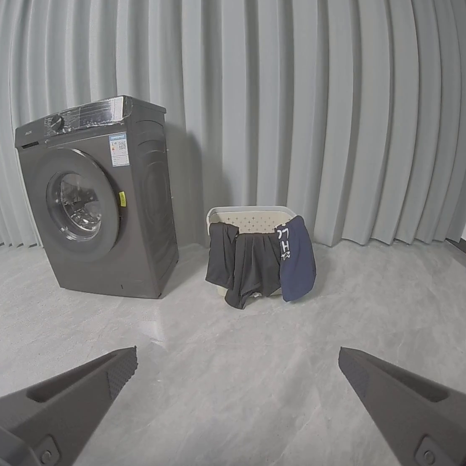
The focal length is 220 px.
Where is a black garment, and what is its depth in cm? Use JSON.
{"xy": [255, 250], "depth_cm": 83.5}
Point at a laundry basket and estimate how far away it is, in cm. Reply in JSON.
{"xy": [255, 219], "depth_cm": 106.6}
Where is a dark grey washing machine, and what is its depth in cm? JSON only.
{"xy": [95, 174], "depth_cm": 67.1}
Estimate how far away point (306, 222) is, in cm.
131.9
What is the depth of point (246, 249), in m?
0.825
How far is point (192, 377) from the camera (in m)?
0.622
